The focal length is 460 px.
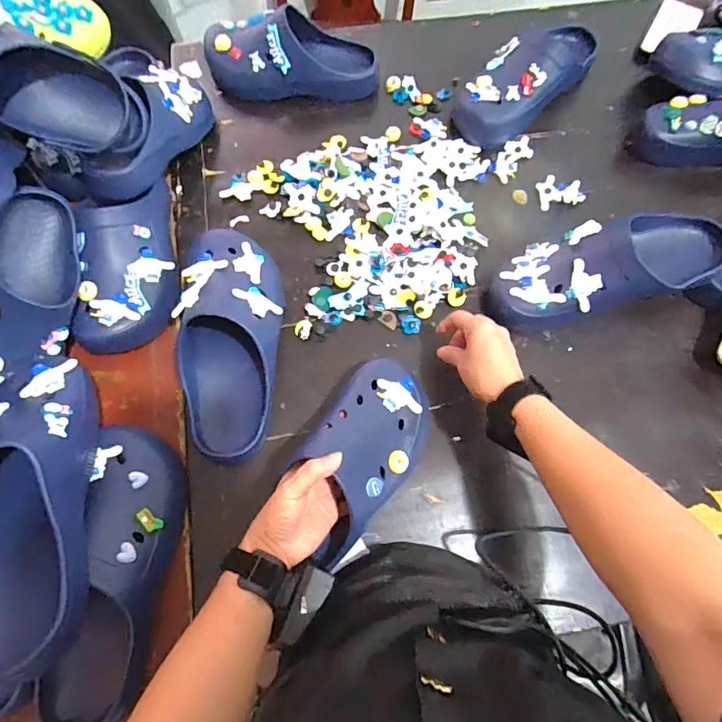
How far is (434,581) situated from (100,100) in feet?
2.275

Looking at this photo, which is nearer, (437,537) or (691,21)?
(437,537)

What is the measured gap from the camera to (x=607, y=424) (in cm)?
57.2

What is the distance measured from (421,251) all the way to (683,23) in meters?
0.666

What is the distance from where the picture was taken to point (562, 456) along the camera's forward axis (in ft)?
1.299

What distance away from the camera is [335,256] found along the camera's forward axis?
0.655 meters

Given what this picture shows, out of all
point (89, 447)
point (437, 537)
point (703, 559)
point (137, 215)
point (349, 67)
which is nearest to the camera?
point (703, 559)

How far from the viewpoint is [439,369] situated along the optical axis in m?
0.612

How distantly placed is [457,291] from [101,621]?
1.831 feet

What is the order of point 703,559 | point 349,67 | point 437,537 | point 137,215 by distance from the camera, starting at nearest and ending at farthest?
point 703,559
point 437,537
point 137,215
point 349,67

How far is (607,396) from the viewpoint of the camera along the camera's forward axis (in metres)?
0.586

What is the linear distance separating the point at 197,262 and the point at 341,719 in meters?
0.505

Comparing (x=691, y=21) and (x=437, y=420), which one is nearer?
(x=437, y=420)

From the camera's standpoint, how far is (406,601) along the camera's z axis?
0.417 meters

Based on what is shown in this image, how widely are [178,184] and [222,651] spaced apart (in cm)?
62.6

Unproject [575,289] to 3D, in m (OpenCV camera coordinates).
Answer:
(0.261, -0.087, 0.560)

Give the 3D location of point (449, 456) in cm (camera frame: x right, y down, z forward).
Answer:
(10.9, 11.8, 57.0)

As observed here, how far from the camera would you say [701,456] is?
0.568m

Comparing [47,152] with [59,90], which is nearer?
[59,90]

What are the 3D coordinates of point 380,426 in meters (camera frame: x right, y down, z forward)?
(0.022, 0.074, 0.516)

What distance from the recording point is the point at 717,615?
0.283m

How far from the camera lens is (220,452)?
53.3 cm

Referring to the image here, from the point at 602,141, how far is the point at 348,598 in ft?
2.445
